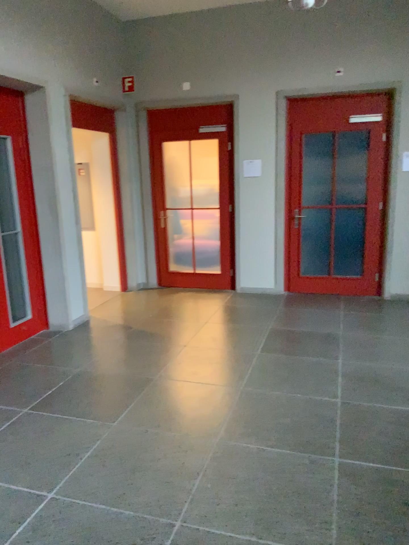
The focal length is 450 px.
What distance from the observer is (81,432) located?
2803 mm

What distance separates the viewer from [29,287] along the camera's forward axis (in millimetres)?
4570

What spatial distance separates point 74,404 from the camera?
3.15 metres

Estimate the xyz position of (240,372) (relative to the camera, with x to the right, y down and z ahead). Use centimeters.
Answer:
(29, 84, 357)

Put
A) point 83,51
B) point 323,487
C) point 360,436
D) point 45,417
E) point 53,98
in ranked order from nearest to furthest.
point 323,487 < point 360,436 < point 45,417 < point 53,98 < point 83,51

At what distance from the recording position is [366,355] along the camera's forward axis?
12.5ft

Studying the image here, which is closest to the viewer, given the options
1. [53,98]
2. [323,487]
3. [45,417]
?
[323,487]

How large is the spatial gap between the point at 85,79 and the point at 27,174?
4.39 ft

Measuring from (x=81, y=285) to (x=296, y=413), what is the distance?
2.82 metres

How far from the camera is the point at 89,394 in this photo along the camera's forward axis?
10.8ft

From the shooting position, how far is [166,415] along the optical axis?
2977 millimetres

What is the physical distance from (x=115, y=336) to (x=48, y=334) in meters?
0.71

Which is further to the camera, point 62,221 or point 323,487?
point 62,221

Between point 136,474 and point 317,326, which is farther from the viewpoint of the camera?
point 317,326

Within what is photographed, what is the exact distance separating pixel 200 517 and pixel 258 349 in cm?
203

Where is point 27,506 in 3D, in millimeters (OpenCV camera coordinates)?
(-849, 1161, 2178)

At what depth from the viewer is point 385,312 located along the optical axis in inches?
192

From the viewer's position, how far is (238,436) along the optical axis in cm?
271

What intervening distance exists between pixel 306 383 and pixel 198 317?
5.88ft

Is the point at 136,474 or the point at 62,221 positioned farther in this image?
the point at 62,221

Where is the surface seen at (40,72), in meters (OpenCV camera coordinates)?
(-1.49, -1.78, 4.12)

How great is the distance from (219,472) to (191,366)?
4.44 ft

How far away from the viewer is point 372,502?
7.05ft
